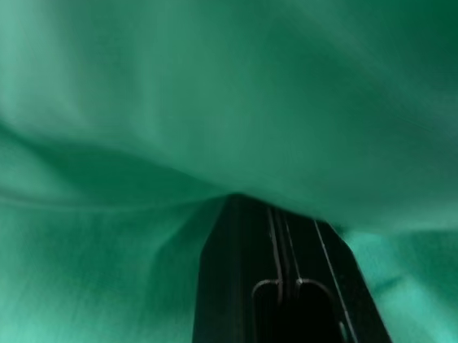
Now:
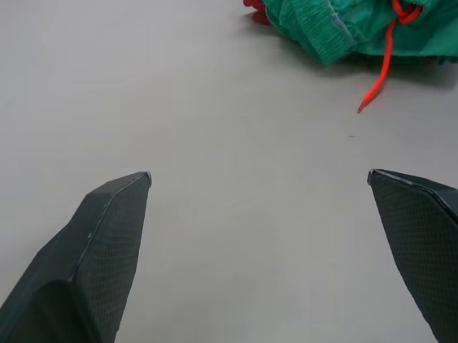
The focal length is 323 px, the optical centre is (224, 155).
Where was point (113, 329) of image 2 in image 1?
on the gripper
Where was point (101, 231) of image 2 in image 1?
on the gripper
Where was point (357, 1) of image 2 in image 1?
out of view
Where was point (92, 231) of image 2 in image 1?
on the gripper
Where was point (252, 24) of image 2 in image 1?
out of view
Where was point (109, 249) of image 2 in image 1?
on the gripper
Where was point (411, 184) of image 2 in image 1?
on the gripper
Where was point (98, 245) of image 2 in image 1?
on the gripper
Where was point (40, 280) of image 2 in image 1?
on the gripper
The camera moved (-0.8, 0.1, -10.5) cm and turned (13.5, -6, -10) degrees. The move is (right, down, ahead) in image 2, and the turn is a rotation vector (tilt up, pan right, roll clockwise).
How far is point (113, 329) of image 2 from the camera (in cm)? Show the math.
In image 1: it moves with the camera, so can't triangulate
Depth ≈ 6.7 cm
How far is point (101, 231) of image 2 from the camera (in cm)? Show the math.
In image 1: it moves with the camera, so can't triangulate
Depth ≈ 6.5 cm
